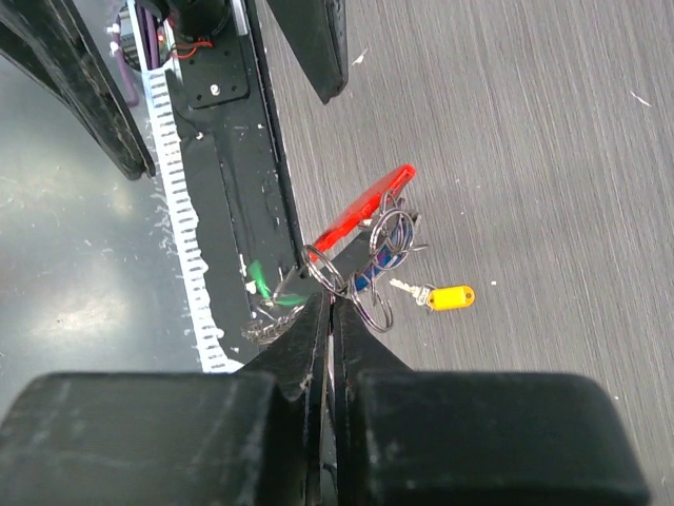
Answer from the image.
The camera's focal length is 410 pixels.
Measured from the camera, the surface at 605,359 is 42.4 cm away.
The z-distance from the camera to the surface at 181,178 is 45.5 cm.
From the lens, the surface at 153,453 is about 3.0 cm away.
